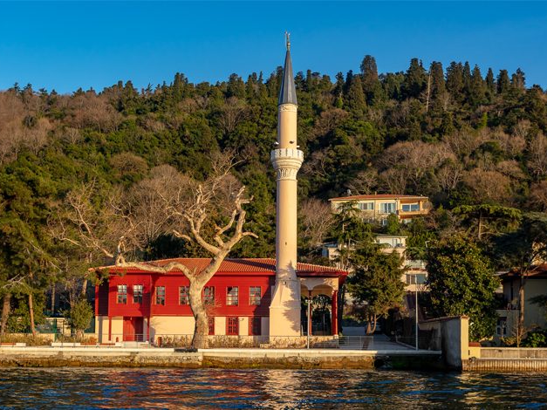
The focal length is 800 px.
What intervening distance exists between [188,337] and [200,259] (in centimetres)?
643

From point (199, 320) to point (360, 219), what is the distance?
30.3 metres

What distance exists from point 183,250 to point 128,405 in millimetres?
34403

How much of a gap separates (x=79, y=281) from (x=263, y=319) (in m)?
18.0

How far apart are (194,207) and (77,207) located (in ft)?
22.3

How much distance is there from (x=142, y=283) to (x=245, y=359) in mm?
12394

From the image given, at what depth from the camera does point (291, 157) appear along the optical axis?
159 ft

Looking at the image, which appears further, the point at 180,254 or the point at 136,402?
the point at 180,254

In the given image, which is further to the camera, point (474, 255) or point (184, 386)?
point (474, 255)

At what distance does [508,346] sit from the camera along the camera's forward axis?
138 ft

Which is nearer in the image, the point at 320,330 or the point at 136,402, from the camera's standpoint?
the point at 136,402

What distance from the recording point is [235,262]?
51.8m

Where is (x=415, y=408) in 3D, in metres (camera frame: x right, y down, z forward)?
(4.62, 6.61, 25.99)

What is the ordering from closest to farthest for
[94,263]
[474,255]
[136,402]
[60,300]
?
1. [136,402]
2. [474,255]
3. [94,263]
4. [60,300]

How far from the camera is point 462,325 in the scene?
37.1 m

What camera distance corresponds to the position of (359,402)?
1070 inches

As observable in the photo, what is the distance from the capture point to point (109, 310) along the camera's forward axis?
49.6m

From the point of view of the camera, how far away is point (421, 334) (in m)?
44.7

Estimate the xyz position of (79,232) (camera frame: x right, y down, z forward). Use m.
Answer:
(-12.14, 1.72, 50.03)

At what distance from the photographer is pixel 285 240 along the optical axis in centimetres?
4795

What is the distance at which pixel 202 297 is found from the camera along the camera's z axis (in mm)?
47561

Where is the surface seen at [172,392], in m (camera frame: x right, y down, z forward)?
(-3.68, 6.84, 29.05)

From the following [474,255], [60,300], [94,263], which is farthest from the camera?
[60,300]
